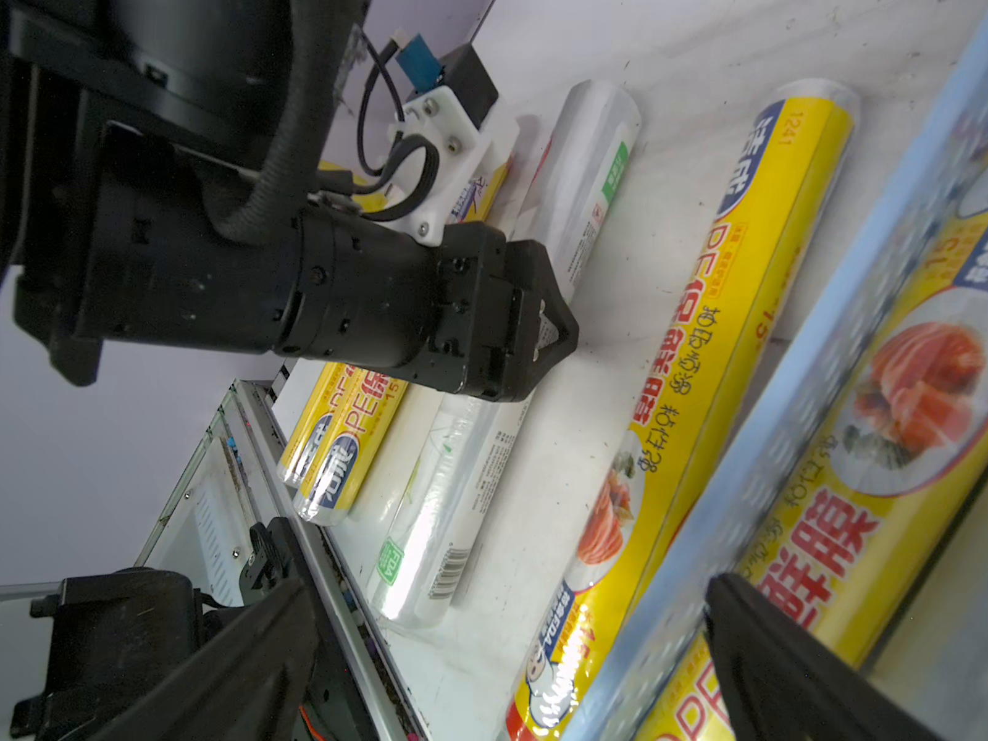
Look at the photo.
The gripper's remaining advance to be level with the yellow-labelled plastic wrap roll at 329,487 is 17 cm.
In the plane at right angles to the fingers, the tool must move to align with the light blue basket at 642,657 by 4 cm right and 4 cm down.
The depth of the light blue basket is 12 cm.
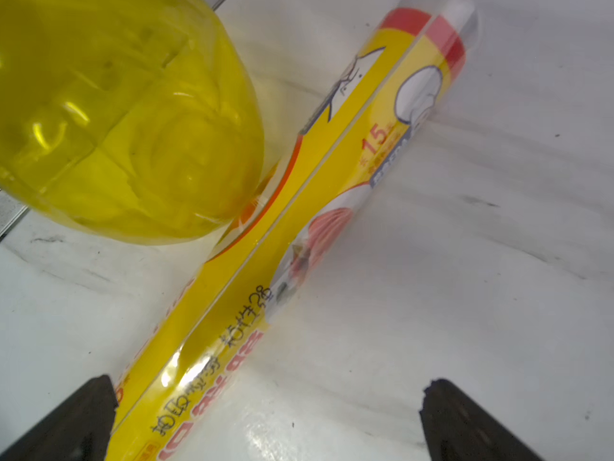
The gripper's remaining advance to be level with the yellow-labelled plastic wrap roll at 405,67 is 8 cm.
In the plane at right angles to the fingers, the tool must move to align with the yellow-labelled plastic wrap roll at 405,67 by 5 cm right and 8 cm up.
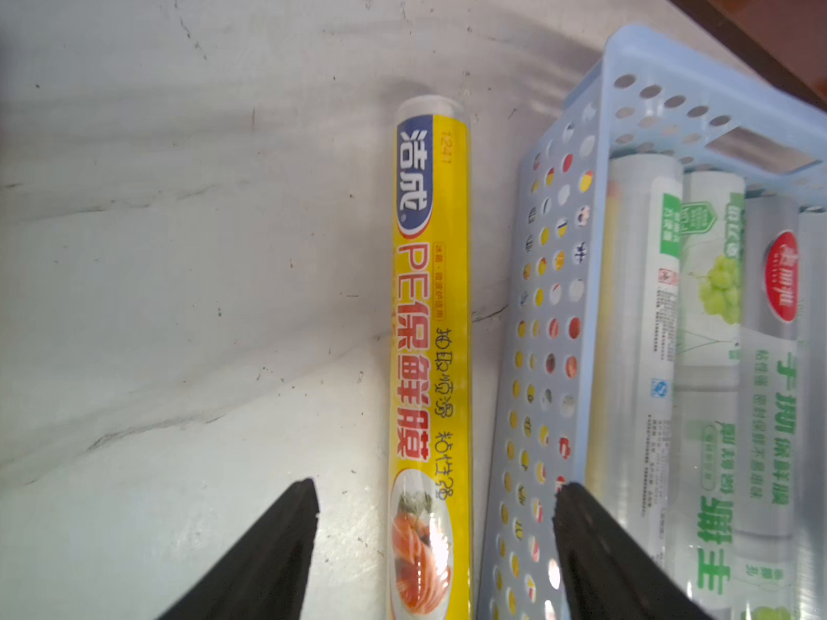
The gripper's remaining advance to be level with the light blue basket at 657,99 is 12 cm.
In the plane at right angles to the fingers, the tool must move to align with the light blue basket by 10 cm right and 9 cm up.
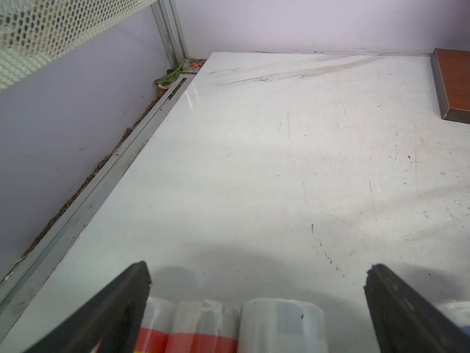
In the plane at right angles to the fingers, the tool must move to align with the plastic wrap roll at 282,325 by 1 cm right and 4 cm down.
